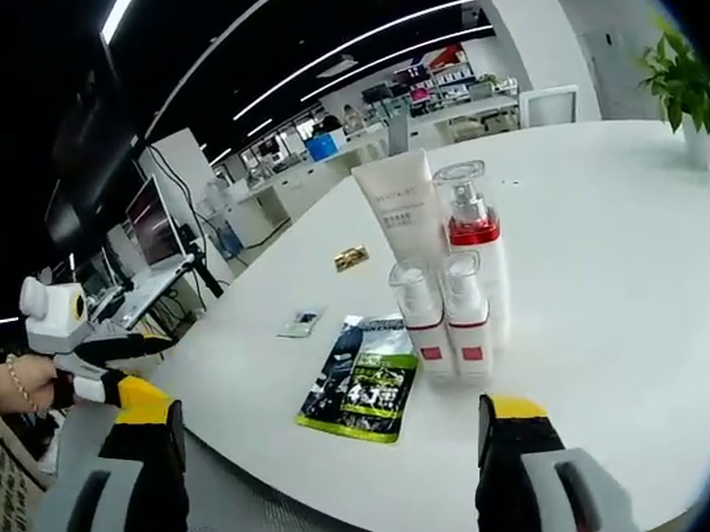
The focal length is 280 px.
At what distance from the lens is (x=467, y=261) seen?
6.37 inches

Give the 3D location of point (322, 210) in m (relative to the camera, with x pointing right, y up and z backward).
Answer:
(-0.107, 0.190, -0.923)

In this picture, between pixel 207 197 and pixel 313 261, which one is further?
pixel 207 197

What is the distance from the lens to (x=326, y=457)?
0.20 m

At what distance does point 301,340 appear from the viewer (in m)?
0.37

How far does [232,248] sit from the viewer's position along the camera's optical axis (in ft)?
12.31

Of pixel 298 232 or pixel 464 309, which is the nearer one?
pixel 464 309

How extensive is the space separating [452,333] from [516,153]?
70.5 centimetres

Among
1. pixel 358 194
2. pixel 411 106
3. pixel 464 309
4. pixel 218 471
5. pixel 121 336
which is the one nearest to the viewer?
pixel 464 309

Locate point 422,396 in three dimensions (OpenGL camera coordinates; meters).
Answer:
(0.063, -0.115, -0.223)

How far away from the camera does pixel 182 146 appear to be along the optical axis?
11.805ft

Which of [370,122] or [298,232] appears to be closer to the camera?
[298,232]

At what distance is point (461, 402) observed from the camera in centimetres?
20.0

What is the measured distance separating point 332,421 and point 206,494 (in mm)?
172

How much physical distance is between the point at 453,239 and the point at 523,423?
138mm

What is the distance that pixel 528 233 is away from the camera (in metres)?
0.34

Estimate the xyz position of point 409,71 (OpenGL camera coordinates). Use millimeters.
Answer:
(1001, 3316, -3803)

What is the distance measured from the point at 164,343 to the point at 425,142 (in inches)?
90.59

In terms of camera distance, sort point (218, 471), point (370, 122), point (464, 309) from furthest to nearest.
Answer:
point (370, 122), point (218, 471), point (464, 309)

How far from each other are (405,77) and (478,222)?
498.5 cm

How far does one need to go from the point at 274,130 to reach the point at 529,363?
5.91 meters

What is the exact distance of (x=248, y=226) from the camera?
11.799 feet

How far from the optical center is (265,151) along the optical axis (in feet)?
16.59
